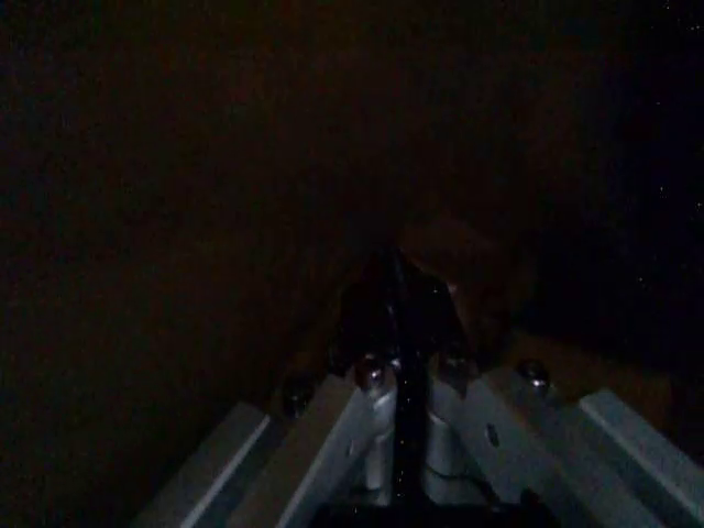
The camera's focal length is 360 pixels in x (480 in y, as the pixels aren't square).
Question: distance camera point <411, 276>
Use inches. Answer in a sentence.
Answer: It's about 4.9 inches away.

